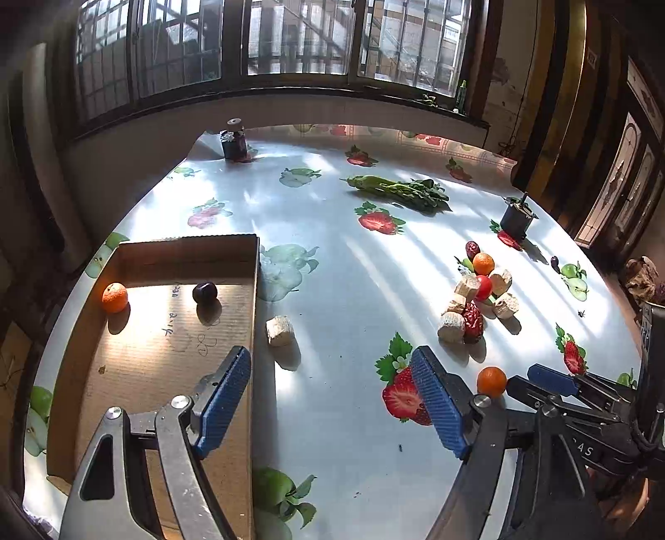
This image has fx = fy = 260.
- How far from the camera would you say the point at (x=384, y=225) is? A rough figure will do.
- 37 cm.
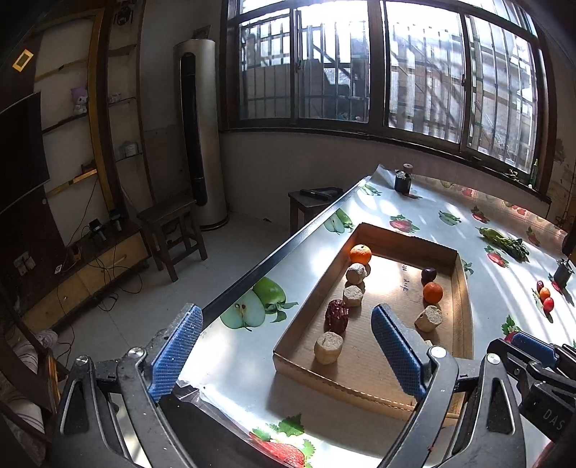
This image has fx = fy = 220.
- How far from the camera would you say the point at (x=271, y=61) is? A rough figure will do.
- 137 cm.
